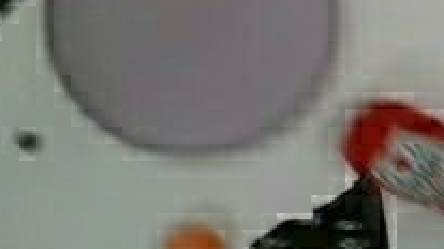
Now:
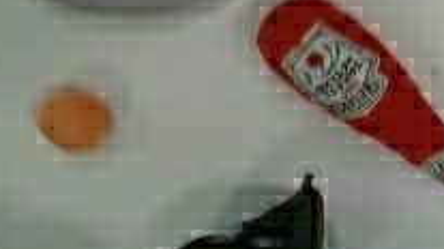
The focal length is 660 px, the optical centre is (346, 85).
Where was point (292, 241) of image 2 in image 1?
on the gripper
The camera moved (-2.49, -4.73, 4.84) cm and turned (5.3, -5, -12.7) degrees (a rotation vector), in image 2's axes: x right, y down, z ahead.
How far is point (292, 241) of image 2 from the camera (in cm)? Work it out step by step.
In image 1: it moves with the camera, so can't triangulate
Estimated depth ≈ 12.2 cm
